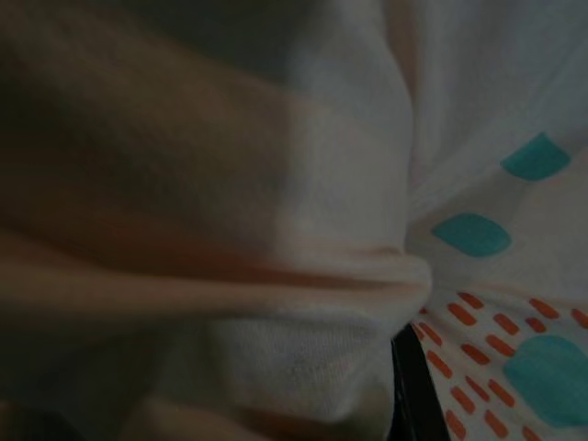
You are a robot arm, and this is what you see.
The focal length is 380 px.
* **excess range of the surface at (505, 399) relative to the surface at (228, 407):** 0.04 m
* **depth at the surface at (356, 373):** 0.06 m
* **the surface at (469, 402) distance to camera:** 0.10 m
